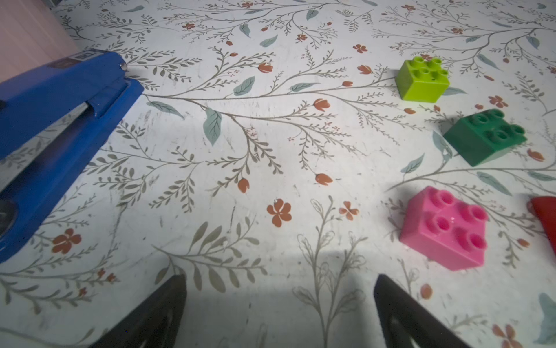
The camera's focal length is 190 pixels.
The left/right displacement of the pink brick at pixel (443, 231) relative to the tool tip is 3.3 in right.
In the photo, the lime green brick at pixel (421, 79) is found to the right of the gripper.
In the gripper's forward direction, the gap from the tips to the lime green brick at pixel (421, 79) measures 4.9 in.
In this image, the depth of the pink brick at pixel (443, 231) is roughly 3.9 in.
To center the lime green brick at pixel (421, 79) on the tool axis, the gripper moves 5.0 in right and 3.2 in up.
